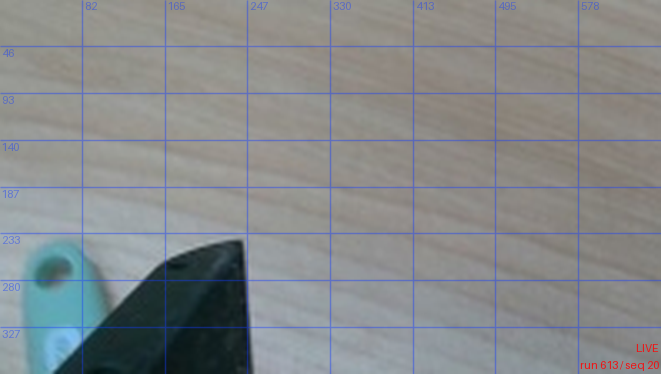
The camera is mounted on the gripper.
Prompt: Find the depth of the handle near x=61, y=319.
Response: I'd say 15.5 cm.

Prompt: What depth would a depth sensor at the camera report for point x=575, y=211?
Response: The depth is 16.5 cm.

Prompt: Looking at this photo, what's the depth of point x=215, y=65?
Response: It's about 19.7 cm away.

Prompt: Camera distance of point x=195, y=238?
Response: Around 17.1 cm.

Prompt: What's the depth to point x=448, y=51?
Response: Around 19.3 cm.

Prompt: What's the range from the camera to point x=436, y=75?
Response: Point x=436, y=75 sits about 19.0 cm away.

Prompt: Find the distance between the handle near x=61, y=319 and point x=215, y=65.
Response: Just about 7.7 cm.

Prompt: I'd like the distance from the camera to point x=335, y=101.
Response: 18.8 cm from the camera.

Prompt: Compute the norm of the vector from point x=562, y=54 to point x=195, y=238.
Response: Just about 10.5 cm.

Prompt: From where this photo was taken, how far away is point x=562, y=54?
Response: Maybe 19.0 cm.

